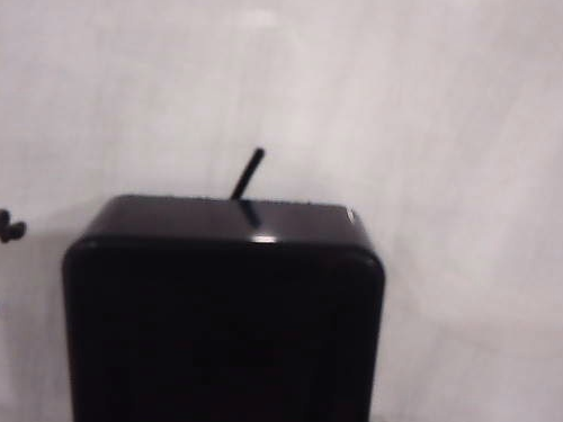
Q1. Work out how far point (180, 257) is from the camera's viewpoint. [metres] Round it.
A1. Maybe 0.08 metres.

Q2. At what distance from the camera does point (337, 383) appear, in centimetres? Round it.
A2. Roughly 9 centimetres from the viewpoint.

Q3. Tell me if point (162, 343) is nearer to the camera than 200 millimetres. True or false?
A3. true

